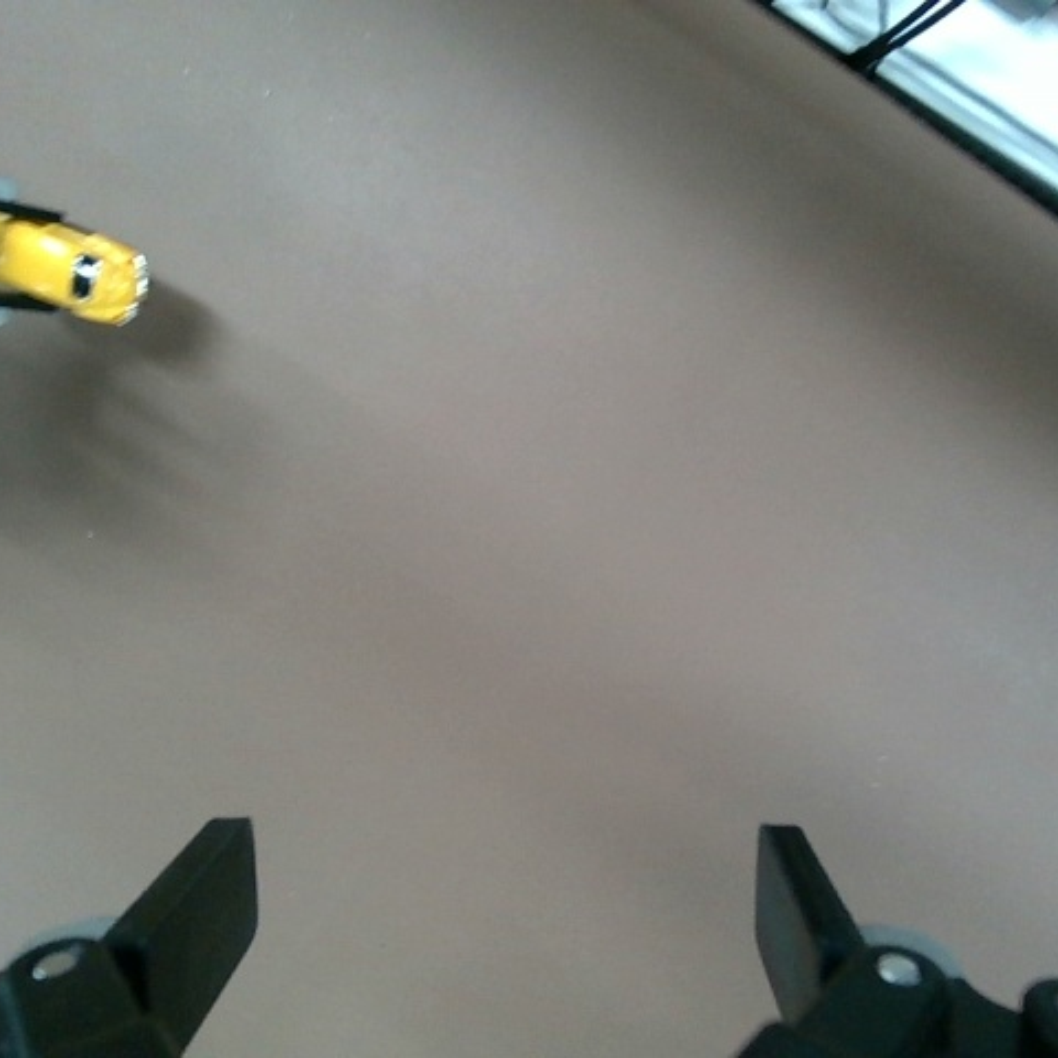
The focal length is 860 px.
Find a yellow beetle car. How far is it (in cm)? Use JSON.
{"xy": [87, 274], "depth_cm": 48.7}
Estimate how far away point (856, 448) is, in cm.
54.2
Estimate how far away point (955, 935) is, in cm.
56.3
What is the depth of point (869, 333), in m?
0.535
